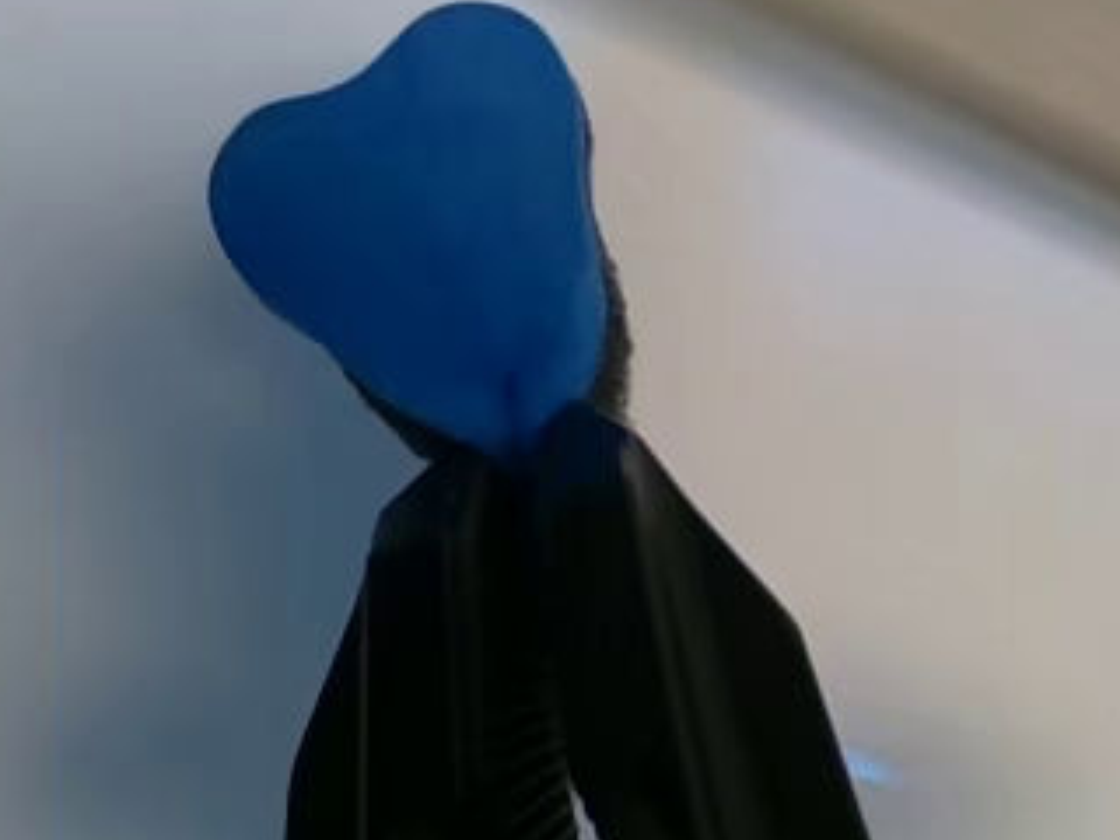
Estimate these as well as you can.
How wide must the gripper open to fit around the eraser in centimeters?

Something like 3.1 centimetres.

Camera distance of the eraser in centimeters?

Somewhere near 12.8 centimetres.

